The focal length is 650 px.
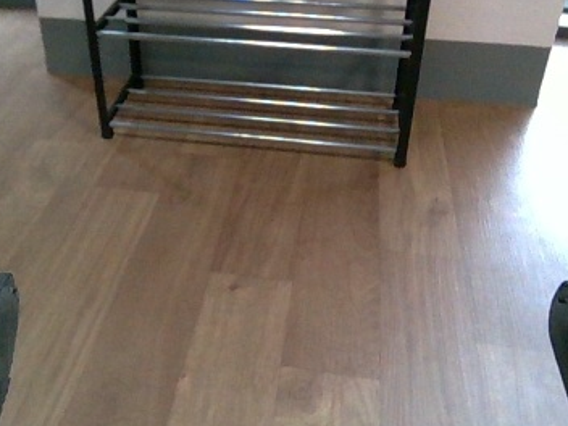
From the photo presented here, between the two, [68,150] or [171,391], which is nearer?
[171,391]

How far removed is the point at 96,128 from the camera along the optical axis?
111.1cm

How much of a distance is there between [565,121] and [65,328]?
908 mm

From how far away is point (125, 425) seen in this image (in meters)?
0.660

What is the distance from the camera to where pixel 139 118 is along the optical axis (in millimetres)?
1142

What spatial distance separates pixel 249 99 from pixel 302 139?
0.544 feet

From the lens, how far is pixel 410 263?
86.1cm

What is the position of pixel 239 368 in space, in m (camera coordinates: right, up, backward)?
(-0.050, -0.169, -0.719)

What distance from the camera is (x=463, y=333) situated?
771 millimetres

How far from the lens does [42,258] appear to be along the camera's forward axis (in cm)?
83.7

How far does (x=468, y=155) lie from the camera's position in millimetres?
1070

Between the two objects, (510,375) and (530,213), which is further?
(530,213)

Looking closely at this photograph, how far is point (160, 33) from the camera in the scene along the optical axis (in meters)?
1.190

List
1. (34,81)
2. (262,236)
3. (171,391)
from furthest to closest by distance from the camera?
(34,81) → (262,236) → (171,391)

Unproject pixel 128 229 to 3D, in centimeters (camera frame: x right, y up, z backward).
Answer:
(-21.9, -2.3, -89.3)

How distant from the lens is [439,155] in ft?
3.504

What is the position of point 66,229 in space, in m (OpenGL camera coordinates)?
(-0.305, -0.024, -0.886)

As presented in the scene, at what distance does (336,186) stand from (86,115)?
0.487 meters

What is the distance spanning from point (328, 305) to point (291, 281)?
0.194ft

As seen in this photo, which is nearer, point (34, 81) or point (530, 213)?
point (530, 213)

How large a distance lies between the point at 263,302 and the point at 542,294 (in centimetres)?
34.3

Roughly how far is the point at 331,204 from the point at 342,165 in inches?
4.20

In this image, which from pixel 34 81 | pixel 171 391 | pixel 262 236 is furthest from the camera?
pixel 34 81
